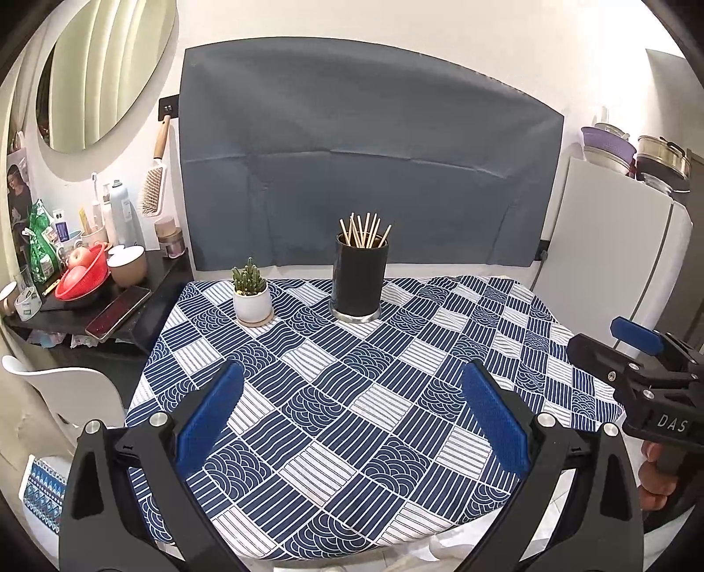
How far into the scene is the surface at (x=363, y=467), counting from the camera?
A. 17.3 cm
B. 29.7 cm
B
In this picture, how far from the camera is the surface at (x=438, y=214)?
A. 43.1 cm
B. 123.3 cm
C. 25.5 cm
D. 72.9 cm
D
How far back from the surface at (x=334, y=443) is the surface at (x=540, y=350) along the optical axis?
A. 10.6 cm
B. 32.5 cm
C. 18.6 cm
C
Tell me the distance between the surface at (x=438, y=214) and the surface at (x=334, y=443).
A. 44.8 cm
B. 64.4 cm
B
